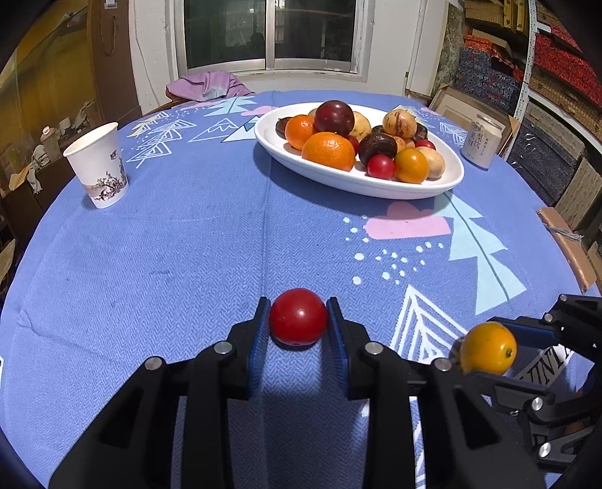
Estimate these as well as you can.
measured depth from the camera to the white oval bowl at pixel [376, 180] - 16 centimeters.
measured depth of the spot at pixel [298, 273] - 15 centimeters.
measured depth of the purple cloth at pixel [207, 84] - 80 centimeters.
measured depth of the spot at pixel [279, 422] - 9 centimeters.
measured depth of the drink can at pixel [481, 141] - 27 centimeters.
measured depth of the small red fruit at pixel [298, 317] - 11 centimeters.
